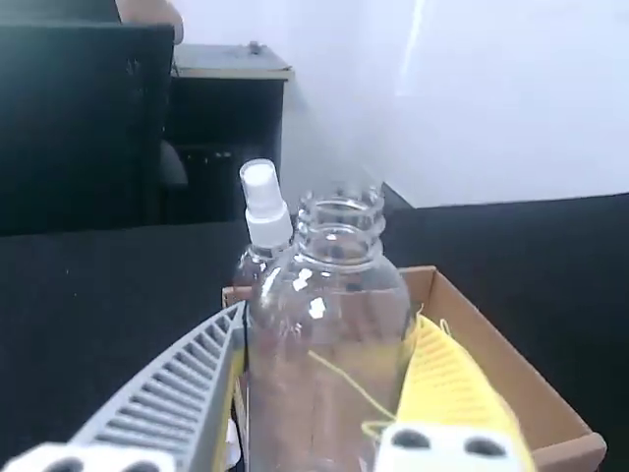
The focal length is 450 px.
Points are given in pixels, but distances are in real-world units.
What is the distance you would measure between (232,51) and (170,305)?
4.650 feet

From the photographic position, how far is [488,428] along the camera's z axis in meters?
0.079

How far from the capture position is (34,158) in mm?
580

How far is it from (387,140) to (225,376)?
134.5 centimetres

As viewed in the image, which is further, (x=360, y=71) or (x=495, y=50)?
(x=360, y=71)

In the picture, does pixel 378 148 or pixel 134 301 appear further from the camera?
pixel 378 148

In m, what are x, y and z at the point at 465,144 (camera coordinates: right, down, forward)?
(0.360, -0.190, 0.994)

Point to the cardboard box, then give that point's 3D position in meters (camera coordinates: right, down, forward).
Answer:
(491, 359), at (0.113, 0.077, 0.268)

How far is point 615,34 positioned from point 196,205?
1.227 m

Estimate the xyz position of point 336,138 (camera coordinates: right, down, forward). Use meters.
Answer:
(0.129, -0.349, 1.704)

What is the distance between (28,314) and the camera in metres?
0.324

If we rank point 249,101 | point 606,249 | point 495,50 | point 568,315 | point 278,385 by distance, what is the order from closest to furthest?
point 278,385 → point 568,315 → point 606,249 → point 495,50 → point 249,101

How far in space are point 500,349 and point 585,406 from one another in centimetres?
8.3

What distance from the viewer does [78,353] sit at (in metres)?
0.295

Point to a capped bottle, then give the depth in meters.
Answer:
(262, 206), 0.198 meters

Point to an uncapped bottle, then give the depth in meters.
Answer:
[336,260], 0.097 meters

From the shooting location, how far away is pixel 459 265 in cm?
42.3

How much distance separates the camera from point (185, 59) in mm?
1368

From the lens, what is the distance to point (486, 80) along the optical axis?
90.6cm

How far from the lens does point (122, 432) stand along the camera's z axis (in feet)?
0.259
